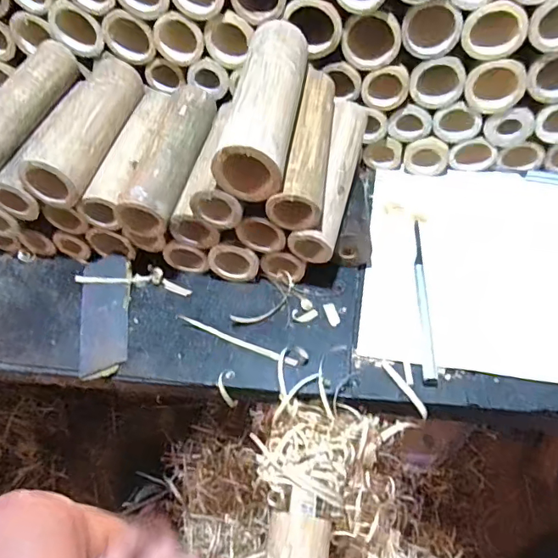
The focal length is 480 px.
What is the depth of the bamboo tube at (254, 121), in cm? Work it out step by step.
Edge pixels: (285, 21), (240, 200)
True size ≈ 16.9 cm
Size in pixels = √((285 - 240)² + (200 - 21)²) = 185 px
Distance = focal length · true size / size in pixels = 480 · 16.9 / 185 = 43.8 cm
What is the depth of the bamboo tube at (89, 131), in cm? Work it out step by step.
Edge pixels: (122, 60), (37, 199)
True size ≈ 16.8 cm
Size in pixels = √((122 - 37)² + (199 - 60)²) = 163 px
Distance = focal length · true size / size in pixels = 480 · 16.8 / 163 = 49.5 cm
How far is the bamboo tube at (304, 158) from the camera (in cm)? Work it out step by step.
Edge pixels: (331, 78), (284, 229)
True size ≈ 15.2 cm
Size in pixels = √((331 - 284)² + (229 - 78)²) = 158 px
Distance = focal length · true size / size in pixels = 480 · 15.2 / 158 = 46.2 cm
